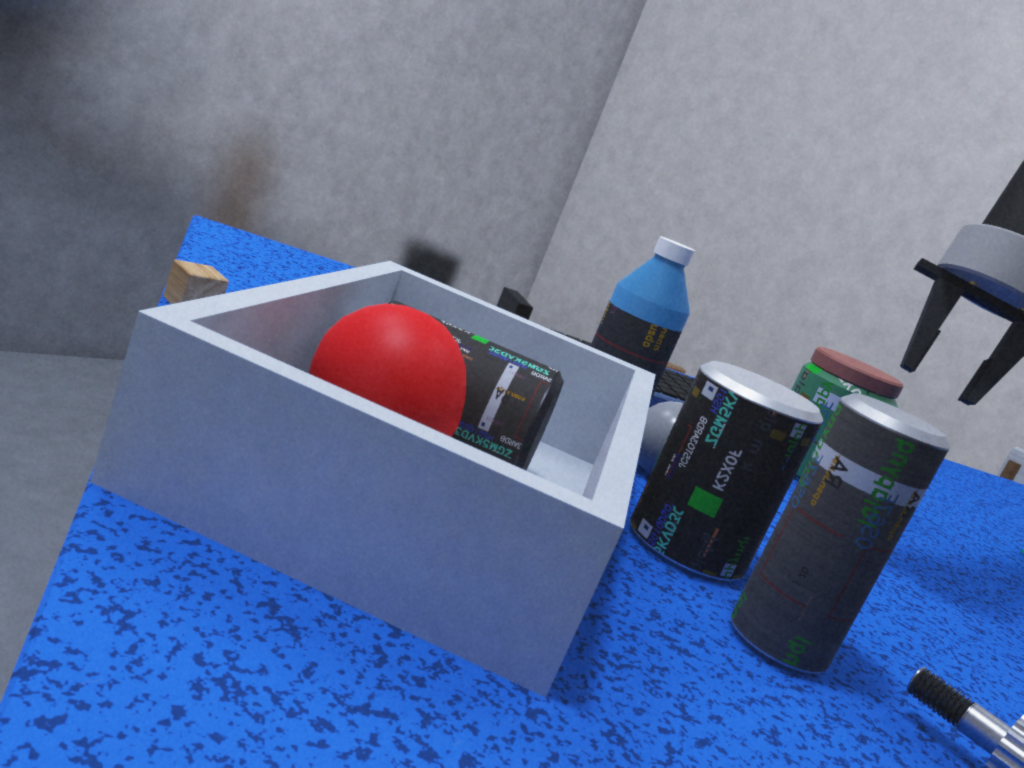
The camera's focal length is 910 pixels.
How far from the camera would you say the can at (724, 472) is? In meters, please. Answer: 0.493m
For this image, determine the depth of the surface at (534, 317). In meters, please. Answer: 3.930m
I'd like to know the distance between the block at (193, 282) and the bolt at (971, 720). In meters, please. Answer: 0.507m
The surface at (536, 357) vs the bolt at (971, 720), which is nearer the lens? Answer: The bolt at (971, 720)
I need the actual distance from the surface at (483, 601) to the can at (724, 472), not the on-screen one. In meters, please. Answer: 0.200m
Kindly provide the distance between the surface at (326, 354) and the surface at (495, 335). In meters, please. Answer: 0.223m
